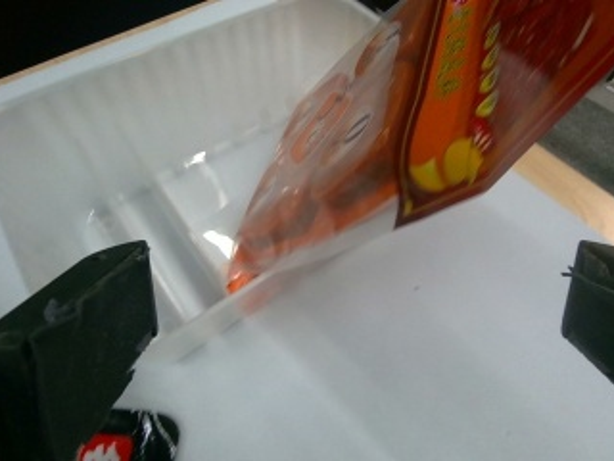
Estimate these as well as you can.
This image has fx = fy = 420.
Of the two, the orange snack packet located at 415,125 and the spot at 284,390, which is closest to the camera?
orange snack packet located at 415,125
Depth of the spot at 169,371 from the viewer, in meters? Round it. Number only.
0.24
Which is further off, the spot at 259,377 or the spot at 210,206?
spot at 210,206
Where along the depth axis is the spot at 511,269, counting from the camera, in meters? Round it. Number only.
0.27
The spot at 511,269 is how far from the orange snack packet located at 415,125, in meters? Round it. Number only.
0.17
